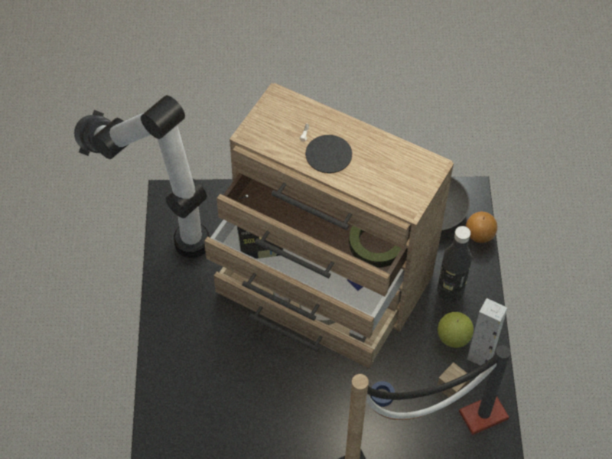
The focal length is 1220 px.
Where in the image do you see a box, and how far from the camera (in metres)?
(486, 332), 2.466 metres

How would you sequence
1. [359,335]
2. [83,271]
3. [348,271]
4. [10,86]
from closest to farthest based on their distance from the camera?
[348,271] → [359,335] → [83,271] → [10,86]

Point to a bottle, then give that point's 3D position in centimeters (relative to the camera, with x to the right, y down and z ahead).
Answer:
(455, 267), at (31.3, 7.9, 255.2)

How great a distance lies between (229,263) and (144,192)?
1.444 metres

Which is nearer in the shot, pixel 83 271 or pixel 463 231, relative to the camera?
pixel 463 231

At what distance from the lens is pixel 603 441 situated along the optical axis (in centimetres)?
341.5

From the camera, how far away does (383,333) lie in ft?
8.361

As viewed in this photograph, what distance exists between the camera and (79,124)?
8.678ft

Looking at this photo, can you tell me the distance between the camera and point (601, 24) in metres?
4.279

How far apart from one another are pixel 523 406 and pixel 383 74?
128.1 centimetres

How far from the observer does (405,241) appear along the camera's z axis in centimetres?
232.8

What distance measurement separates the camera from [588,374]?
3.529m

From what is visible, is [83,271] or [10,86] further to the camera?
[10,86]

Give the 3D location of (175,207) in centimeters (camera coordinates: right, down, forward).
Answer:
(-27.6, -4.6, 257.9)

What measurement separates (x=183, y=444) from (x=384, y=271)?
55.3 cm

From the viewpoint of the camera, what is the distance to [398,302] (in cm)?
255.6

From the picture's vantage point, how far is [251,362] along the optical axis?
2583mm

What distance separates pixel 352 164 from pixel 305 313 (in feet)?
1.015

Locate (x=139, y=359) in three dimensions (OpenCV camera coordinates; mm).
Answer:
(-353, 275, 2585)
